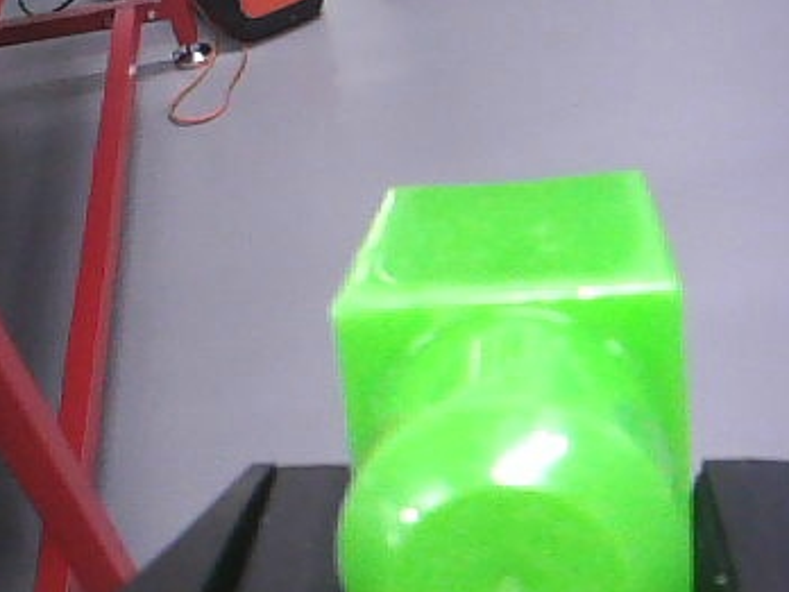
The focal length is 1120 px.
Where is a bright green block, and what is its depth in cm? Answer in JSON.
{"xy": [520, 534], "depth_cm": 8.5}
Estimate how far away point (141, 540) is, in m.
1.43
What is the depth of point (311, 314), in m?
1.71
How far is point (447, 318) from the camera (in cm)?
10.2
